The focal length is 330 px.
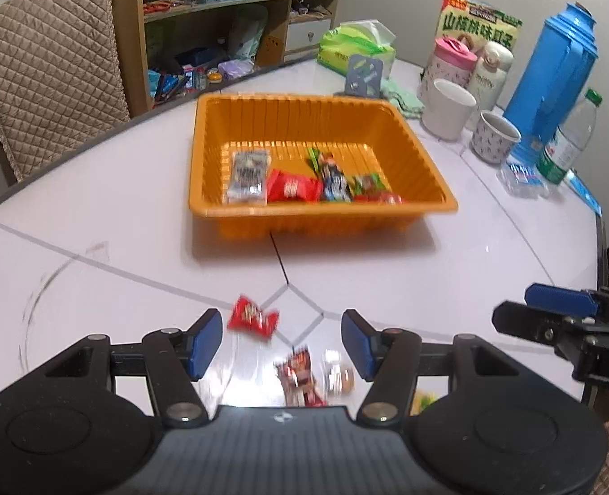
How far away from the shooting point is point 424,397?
261mm

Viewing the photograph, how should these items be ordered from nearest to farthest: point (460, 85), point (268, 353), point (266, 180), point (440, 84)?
point (268, 353) → point (266, 180) → point (440, 84) → point (460, 85)

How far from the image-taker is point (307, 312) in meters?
0.310

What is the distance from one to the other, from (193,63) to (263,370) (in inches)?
46.47

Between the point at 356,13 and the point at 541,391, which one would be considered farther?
the point at 356,13

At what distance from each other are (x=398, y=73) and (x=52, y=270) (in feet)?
2.601

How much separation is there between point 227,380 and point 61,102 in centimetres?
96.3

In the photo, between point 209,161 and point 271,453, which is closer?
point 271,453

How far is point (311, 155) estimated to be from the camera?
416 millimetres

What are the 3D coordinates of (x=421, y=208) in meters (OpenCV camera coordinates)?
(0.119, -0.039, 0.323)

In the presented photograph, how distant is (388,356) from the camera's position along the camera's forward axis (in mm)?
87

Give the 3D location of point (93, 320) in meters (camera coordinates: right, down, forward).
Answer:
(-0.195, 0.070, 0.263)

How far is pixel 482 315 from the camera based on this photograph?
1.112 feet

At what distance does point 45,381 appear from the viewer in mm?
57

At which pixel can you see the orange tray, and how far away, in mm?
(323, 215), 325 mm

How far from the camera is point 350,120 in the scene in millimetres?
450

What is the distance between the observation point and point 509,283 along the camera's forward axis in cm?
37.5

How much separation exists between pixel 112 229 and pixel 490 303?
17.33 inches

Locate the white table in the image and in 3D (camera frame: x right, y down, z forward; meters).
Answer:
(112, 220), at (-0.215, -0.029, 0.332)
